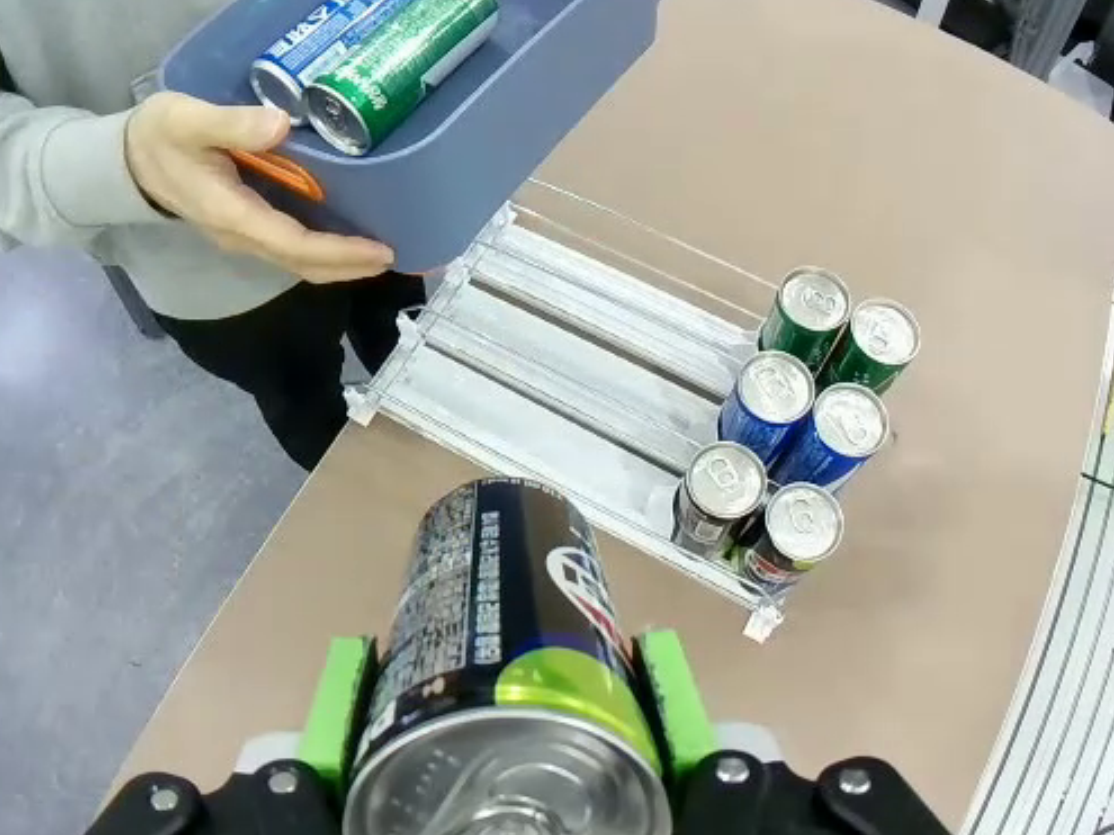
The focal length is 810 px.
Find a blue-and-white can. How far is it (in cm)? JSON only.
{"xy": [773, 392], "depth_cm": 50.1}
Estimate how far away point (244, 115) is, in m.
0.352
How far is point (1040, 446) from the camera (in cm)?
61.6
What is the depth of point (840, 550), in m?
0.598
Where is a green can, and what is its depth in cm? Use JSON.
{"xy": [358, 102], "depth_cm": 42.6}
